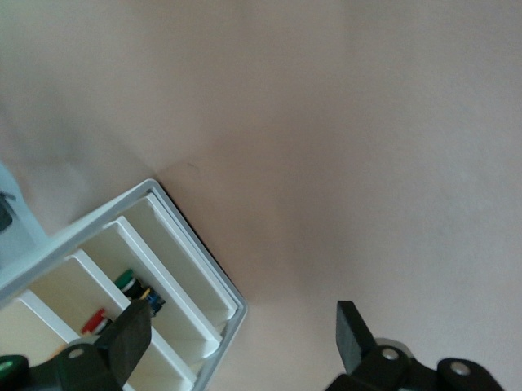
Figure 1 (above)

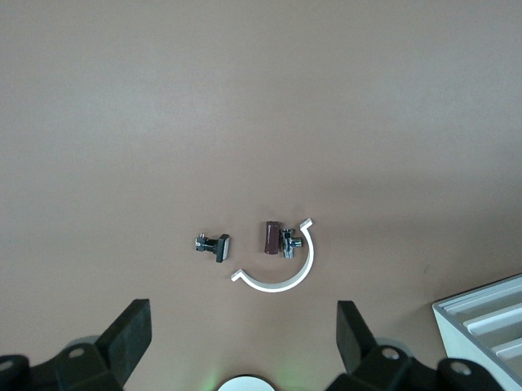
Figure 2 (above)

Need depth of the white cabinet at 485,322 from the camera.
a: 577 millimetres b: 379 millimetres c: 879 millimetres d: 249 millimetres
a
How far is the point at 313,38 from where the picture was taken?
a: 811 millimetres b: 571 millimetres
b
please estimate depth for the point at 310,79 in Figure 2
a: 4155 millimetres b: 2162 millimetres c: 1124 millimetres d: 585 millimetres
d
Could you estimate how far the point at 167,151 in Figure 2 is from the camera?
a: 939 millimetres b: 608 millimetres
b
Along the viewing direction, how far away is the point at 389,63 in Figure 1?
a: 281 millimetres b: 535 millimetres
a
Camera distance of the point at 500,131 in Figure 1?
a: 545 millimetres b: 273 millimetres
b
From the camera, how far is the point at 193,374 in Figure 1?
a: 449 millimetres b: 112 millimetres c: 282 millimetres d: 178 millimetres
a
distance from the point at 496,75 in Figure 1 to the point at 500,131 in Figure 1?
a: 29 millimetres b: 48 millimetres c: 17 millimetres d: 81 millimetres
b
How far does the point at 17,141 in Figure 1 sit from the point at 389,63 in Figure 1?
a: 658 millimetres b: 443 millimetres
a
